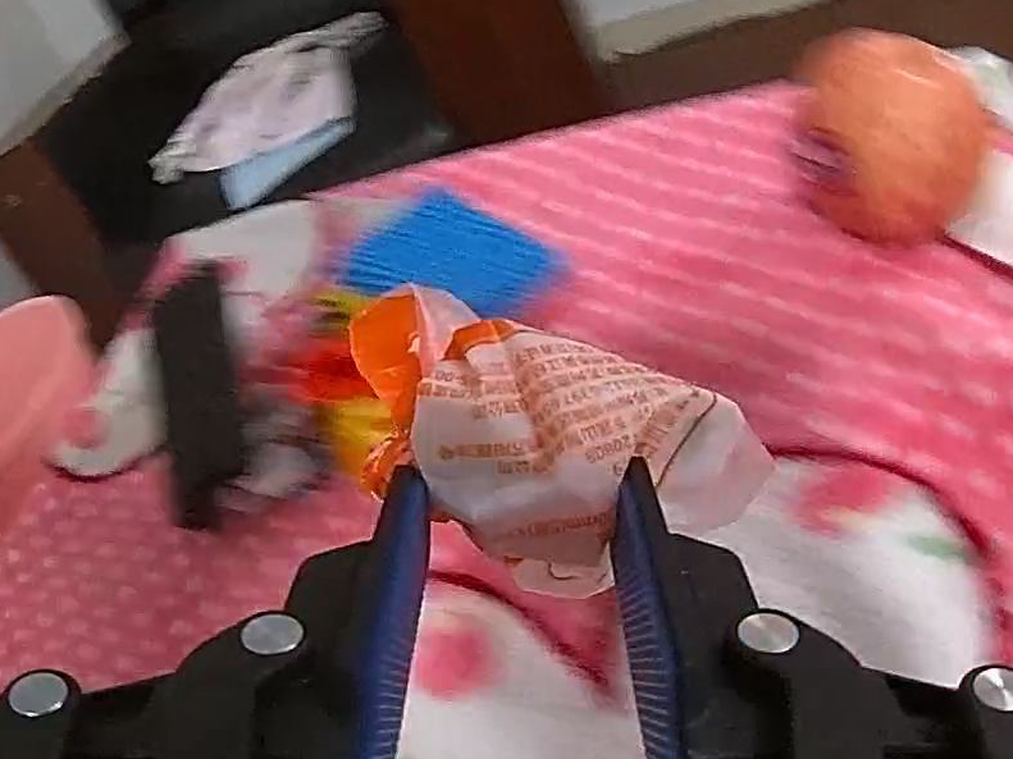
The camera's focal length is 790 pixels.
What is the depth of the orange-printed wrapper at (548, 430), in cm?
13.2
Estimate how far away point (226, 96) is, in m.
1.09
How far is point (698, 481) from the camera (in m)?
0.13
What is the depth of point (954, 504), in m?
0.20
